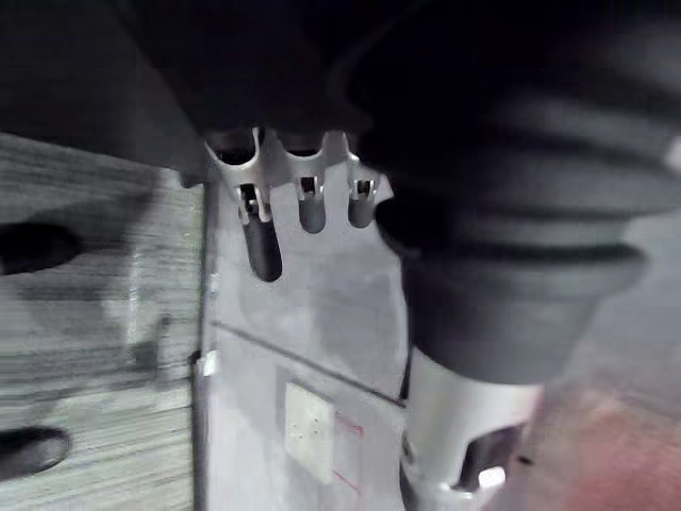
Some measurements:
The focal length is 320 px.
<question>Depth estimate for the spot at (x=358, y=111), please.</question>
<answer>0.079 m.</answer>
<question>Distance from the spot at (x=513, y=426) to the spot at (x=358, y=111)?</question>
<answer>0.097 m.</answer>
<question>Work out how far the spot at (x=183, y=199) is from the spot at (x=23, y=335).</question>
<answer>0.299 m.</answer>
